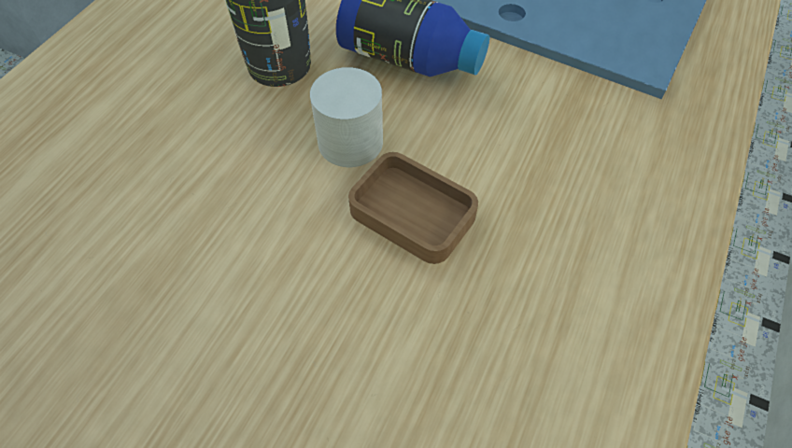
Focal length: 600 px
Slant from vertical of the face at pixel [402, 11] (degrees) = 69
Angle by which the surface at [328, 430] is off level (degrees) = 0
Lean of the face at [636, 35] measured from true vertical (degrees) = 90
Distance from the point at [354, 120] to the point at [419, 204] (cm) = 6.9
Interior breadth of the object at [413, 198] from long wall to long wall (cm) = 4.5
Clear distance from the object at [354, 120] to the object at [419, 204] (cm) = 1.1
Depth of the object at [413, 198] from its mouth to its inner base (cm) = 1.2
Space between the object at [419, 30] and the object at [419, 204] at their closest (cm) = 7.8
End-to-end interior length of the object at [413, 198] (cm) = 6.7
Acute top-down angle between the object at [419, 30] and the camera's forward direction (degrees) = 65
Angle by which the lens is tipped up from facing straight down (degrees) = 33
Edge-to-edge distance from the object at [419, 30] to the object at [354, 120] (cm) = 4.6
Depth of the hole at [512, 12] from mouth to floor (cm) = 0.8
